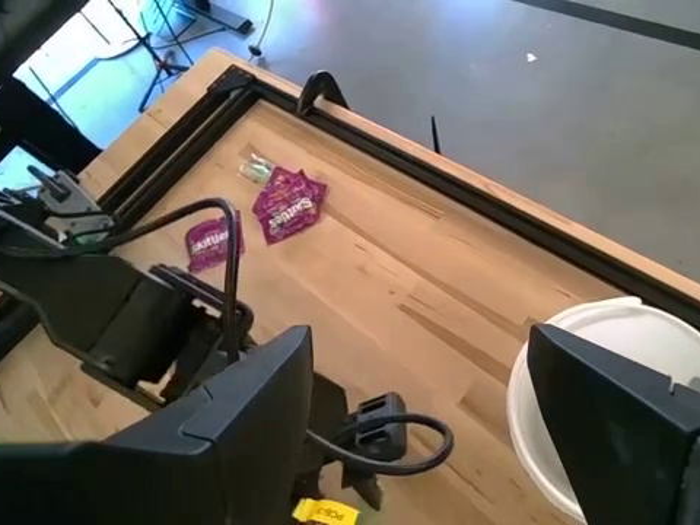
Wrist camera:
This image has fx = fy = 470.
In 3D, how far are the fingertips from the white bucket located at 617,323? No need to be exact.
28 cm.
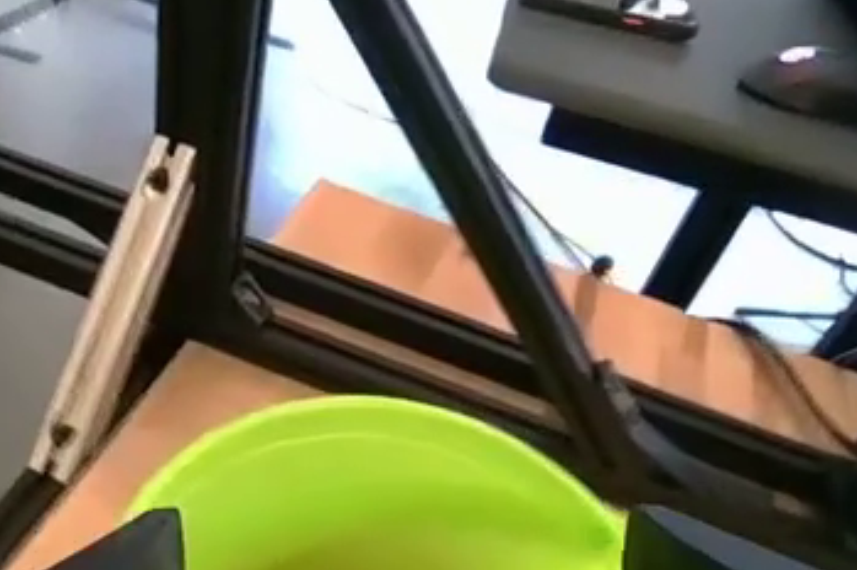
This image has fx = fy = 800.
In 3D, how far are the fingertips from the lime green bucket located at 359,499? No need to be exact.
15 cm.
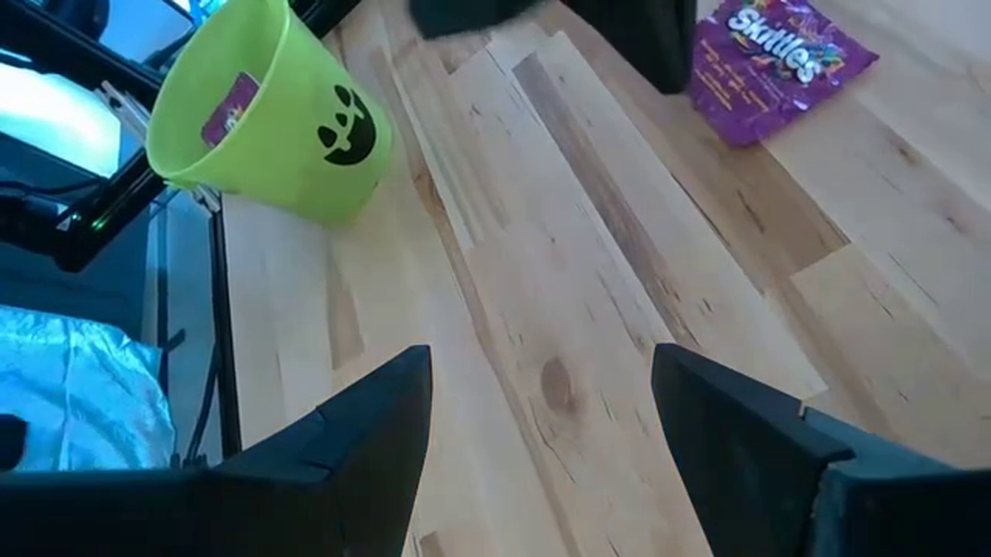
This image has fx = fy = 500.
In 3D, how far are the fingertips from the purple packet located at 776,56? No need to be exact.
24 cm.
